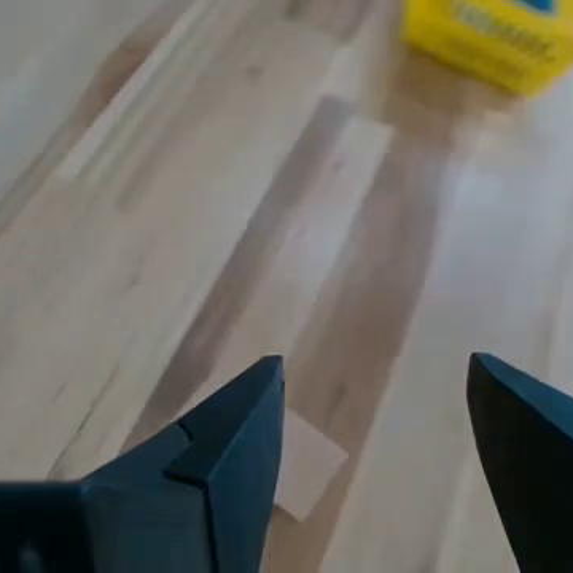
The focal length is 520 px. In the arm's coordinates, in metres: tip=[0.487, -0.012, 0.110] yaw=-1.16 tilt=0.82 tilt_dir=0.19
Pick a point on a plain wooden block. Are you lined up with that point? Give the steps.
Plain wooden block: pixel (314, 456)
Where the gripper would land if lowered vertically: (296, 448)
Offset right in the image ≈ 0.008 m
Offset up in the image ≈ -0.002 m
Image right, in the arm's axes = (cos(yaw), sin(yaw)) = (cos(-1.16), sin(-1.16)) = (0.399, -0.917)
Image up, in the arm's axes = (-sin(yaw), cos(yaw)) = (0.917, 0.399)
Move = offset right × image right + offset up × image up = 0.008 × (0.399, -0.917) + (-0.002) × (0.917, 0.399) = (0.001, -0.008) m
Target = tip + move = (0.487, -0.012) + (0.001, -0.008) = (0.488, -0.020) m
Distance to move = √(0.001² + (-0.008)²) = 0.008 m
Lined up (within 0.02 m)? 0.008 < 0.02, so yes
